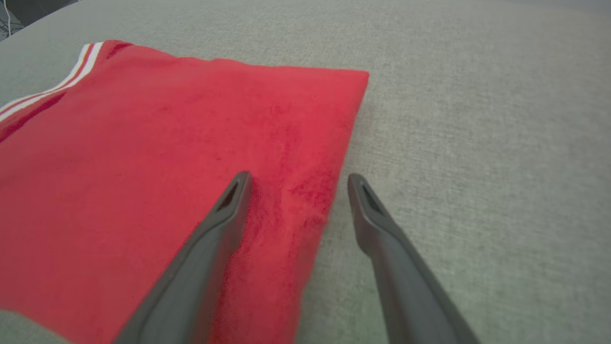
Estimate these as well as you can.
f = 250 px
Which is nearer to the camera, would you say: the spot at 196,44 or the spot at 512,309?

the spot at 512,309

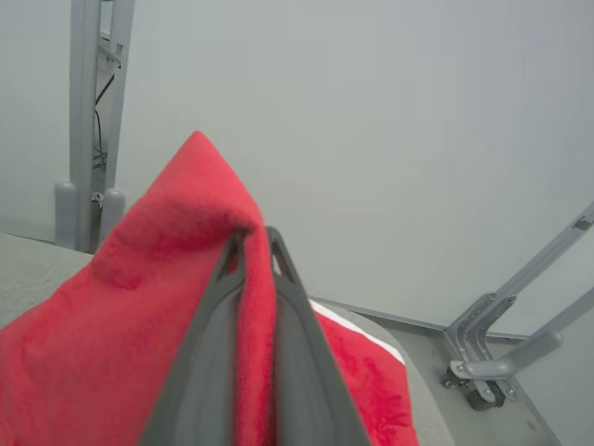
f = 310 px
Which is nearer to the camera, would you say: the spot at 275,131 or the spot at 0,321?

the spot at 0,321

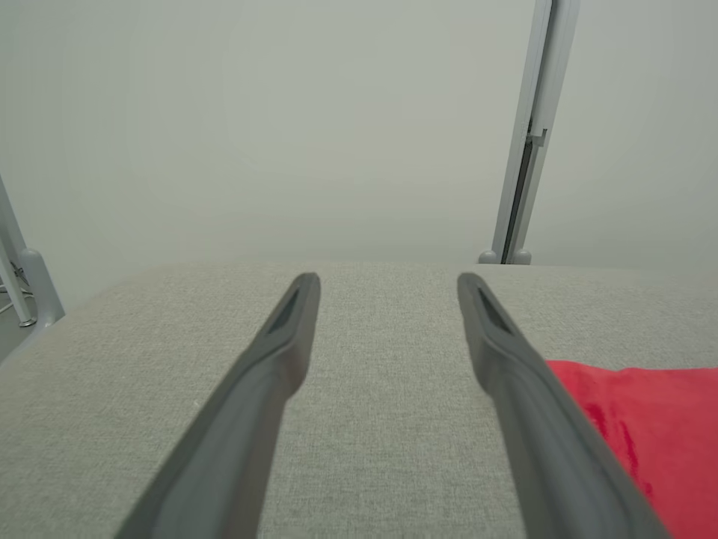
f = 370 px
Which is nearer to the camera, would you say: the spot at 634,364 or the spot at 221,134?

the spot at 634,364

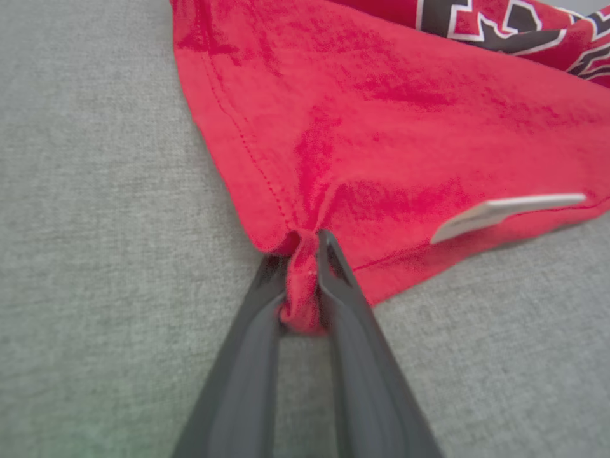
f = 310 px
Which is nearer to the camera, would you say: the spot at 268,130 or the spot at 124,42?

the spot at 268,130

